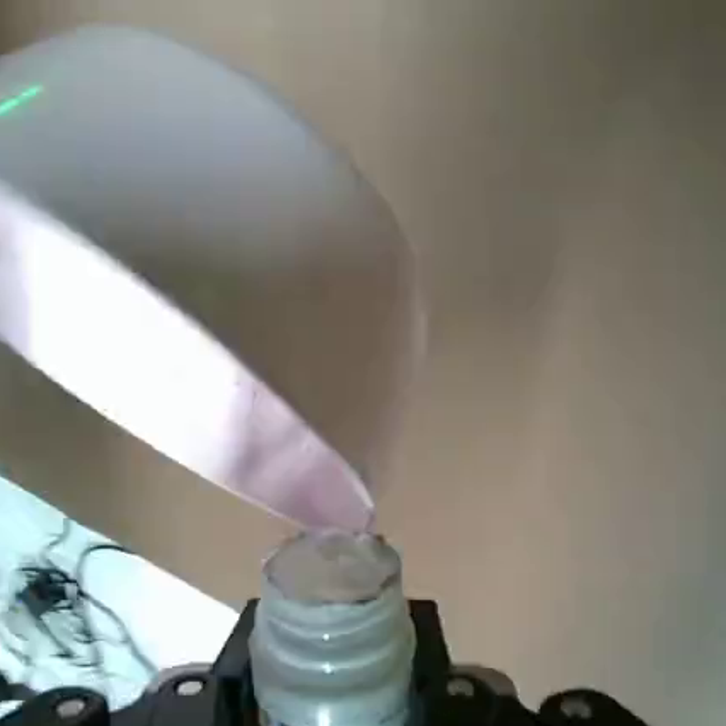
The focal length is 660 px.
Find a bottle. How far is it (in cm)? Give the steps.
Position in the image: (333, 656)
Endpoints: (253, 674), (413, 674)
Span in pixels = 413 - 253 = 160 px
True span ≈ 2.9 cm
Depth = focal length * true span / span in pixels = 660 * 2.9 / 160 = 12.0 cm
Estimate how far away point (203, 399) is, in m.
0.27
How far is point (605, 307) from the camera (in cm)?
32.5
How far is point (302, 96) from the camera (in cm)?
36.0
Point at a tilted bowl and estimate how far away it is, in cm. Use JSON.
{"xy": [172, 273], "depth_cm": 11.2}
